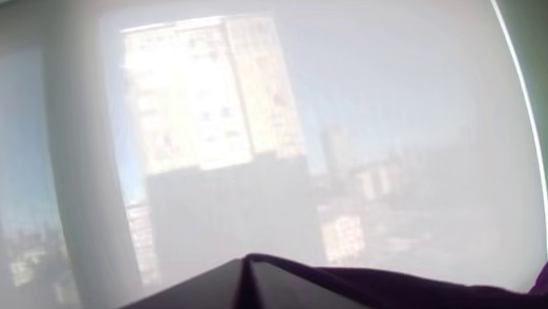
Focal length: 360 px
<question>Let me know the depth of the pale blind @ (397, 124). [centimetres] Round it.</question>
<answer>83 cm</answer>
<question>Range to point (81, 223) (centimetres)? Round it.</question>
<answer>61 cm</answer>
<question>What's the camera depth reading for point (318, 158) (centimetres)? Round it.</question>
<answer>75 cm</answer>
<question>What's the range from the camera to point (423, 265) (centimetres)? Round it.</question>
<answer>81 cm</answer>
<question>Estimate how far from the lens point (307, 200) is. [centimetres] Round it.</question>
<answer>74 cm</answer>
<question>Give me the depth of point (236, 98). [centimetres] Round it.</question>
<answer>72 cm</answer>
